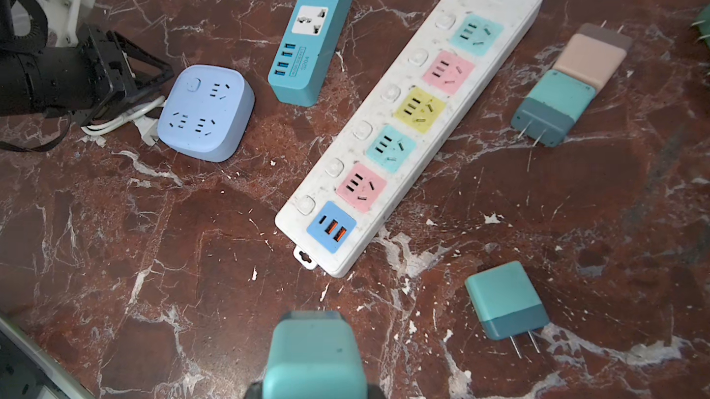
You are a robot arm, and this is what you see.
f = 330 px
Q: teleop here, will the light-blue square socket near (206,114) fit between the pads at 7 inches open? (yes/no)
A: Yes.
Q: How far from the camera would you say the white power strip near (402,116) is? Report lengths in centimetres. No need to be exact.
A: It's about 30 centimetres away.
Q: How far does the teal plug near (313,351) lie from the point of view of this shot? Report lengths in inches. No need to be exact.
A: Somewhere near 3 inches.
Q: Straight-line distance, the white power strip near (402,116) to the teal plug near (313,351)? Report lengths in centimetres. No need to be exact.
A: Somewhere around 26 centimetres.
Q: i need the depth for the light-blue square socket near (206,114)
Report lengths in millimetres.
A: Roughly 369 millimetres.
